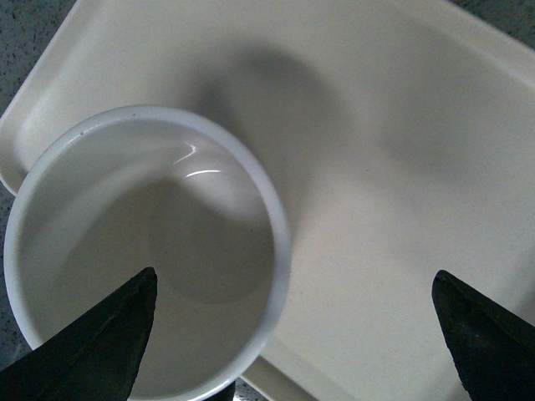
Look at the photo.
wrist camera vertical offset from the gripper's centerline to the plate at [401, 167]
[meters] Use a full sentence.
Measured in the wrist cam image, the plate at [401, 167]'s vertical distance from the end effector's aim line is 0.002 m up.
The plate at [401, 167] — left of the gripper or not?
No
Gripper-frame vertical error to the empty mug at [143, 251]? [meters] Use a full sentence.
In the end effector's frame, the vertical correction needed to align with the empty mug at [143, 251] is 0.037 m down.
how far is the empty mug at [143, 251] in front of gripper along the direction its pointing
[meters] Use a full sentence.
The approach-axis offset between the TCP and the empty mug at [143, 251] is 0.060 m.
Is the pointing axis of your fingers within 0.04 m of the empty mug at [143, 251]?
No
